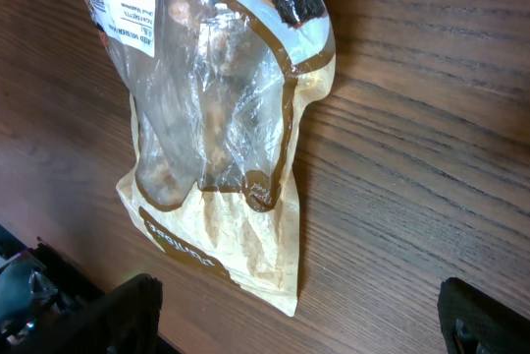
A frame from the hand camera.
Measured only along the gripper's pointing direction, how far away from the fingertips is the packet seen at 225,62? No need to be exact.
approximately 6 centimeters

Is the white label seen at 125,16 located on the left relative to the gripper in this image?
yes

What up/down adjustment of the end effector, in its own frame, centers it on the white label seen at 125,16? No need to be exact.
up by 8 centimeters

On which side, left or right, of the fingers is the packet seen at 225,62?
left

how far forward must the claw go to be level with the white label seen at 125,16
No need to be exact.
approximately 9 centimeters

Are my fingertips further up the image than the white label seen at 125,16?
no

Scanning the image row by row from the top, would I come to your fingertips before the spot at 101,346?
yes

